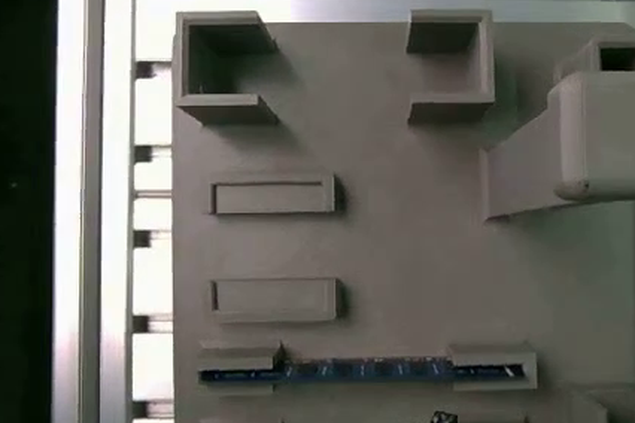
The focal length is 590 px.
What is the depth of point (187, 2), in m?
0.278
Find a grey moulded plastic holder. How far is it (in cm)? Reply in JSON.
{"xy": [222, 48], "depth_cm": 25.9}
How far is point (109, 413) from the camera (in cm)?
27.2
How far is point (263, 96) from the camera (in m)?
0.270
